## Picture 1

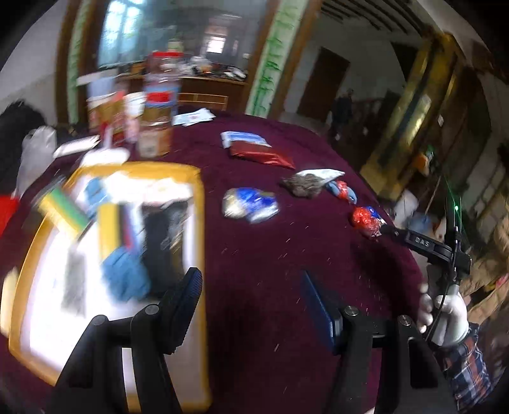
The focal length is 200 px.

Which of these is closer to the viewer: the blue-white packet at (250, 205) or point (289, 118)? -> The blue-white packet at (250, 205)
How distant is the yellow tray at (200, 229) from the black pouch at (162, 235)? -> 45 mm
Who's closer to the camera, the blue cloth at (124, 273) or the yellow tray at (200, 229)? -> The blue cloth
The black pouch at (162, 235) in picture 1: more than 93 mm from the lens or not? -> Yep
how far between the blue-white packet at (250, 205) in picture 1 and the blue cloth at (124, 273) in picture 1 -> 205 mm
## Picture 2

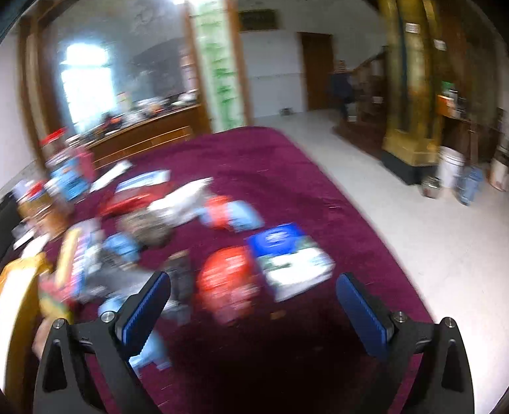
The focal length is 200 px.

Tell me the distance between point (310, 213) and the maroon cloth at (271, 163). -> 184 mm
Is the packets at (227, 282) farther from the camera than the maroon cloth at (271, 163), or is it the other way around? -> The maroon cloth
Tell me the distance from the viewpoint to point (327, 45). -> 3305 mm
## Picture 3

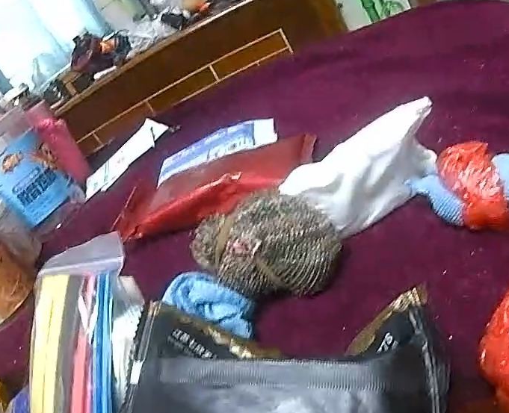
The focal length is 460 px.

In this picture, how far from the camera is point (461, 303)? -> 180 mm
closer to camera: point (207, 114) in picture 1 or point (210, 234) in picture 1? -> Point (210, 234) in picture 1
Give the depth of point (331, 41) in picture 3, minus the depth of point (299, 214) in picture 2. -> 344 mm
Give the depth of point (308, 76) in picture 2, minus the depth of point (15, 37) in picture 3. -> 2334 mm
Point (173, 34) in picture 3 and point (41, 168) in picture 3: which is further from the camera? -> Point (173, 34) in picture 3
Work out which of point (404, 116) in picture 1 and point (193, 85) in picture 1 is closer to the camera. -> Point (193, 85) in picture 1
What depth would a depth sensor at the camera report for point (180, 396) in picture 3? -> 157 mm
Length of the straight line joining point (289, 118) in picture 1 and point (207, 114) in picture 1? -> 3825 mm
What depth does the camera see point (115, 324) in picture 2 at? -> 58 mm
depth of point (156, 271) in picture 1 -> 183 mm
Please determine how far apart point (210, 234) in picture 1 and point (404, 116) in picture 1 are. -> 2371 mm
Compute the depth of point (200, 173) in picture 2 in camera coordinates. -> 432 mm
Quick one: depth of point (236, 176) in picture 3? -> 345 mm
